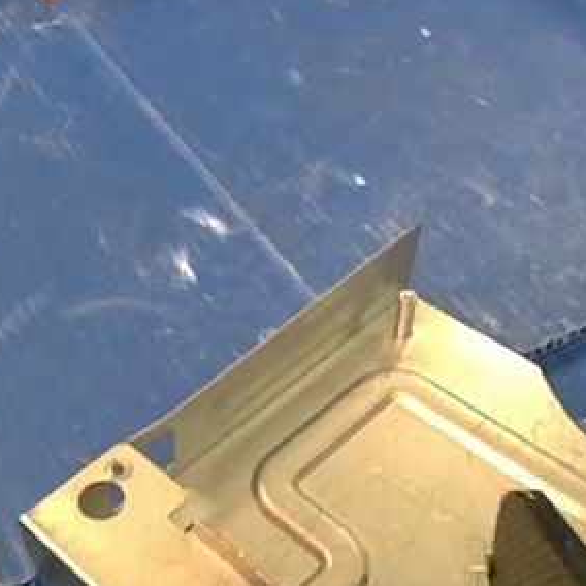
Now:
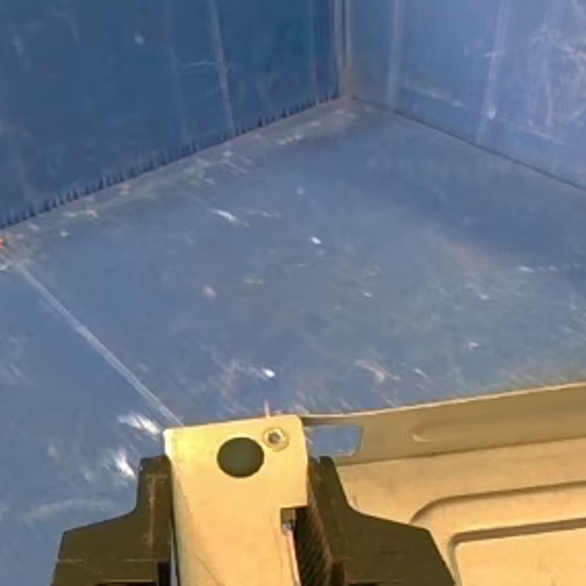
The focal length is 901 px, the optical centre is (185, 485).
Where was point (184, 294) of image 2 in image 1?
[267, 76]
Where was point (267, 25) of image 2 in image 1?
out of view
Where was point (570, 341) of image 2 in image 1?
out of view
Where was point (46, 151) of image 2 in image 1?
out of view
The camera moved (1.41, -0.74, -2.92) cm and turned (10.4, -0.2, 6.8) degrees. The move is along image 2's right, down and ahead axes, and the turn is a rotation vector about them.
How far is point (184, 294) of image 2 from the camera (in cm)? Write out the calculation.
Match in image 1: (267, 76)
Lens distortion: small
With the camera's turn undone = (267, 76) rotated by (-10.4, 0.2, -6.8) degrees = (228, 253)
Shift in x = 228 - 184 = 44 px
Pixels from centre = 228 - 185 = 43 px
Depth = (focal length * move right - pixels from centre * move ahead) / shift = (901 * 1.41 - 43 * (-2.92)) / 44 = (1270.41 - (-125.56)) / 44 = 1395.97 / 44 = 31.7 cm
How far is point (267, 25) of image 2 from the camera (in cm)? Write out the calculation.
Match in image 1: out of view, so can't triangulate
Depth by eye ~ 38.8 cm
